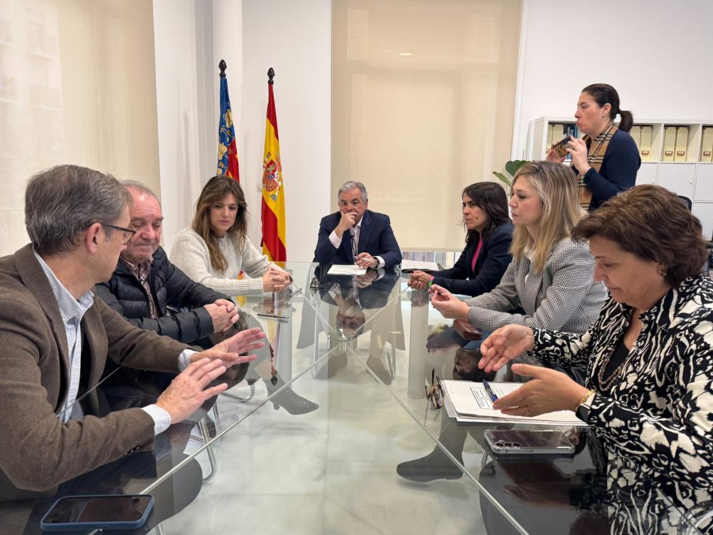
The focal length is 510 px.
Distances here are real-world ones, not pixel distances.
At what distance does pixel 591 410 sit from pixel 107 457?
1.04 metres

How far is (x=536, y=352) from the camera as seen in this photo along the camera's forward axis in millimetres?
1712

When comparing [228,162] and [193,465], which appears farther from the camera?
[228,162]

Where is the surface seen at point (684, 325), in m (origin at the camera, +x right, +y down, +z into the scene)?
(0.71, 0.13, 1.11)

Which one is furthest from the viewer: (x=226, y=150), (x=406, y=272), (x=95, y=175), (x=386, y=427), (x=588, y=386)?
(x=226, y=150)

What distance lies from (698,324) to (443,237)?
477 cm

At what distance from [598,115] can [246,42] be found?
3.79 metres

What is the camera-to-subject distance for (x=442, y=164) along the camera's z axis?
567cm

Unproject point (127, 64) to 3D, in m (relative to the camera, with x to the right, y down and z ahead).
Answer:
(-1.70, -1.51, 3.81)

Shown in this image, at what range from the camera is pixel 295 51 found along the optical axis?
17.8 feet

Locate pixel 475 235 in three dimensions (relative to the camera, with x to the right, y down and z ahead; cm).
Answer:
(75, -20, 325)

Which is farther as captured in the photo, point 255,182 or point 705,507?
point 255,182

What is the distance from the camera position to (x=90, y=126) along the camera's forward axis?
3.31 metres

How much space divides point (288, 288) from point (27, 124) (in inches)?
63.9

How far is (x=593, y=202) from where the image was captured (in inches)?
119

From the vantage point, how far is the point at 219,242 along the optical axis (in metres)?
3.05

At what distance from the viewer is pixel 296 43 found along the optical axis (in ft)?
17.7

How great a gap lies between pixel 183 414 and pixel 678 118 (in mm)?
5609

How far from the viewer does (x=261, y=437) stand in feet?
5.13

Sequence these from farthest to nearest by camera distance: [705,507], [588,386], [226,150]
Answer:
[226,150], [588,386], [705,507]

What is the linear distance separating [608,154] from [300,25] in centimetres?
367

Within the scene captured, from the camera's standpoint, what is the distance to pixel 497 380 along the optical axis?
157 cm

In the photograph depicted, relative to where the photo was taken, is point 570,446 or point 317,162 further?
point 317,162
